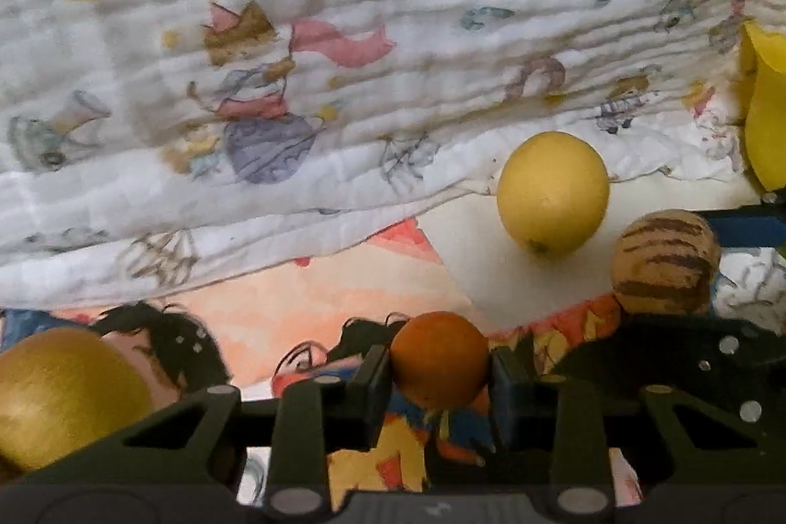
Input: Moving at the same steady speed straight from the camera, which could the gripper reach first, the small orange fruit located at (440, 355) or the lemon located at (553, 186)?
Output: the small orange fruit
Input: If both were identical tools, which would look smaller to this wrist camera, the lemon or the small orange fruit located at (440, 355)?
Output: the lemon
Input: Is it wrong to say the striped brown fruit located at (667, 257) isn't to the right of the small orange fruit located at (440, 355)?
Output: yes
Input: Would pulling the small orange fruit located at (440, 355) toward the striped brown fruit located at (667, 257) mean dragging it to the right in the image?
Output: yes
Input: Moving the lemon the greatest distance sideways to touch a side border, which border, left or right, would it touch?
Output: left
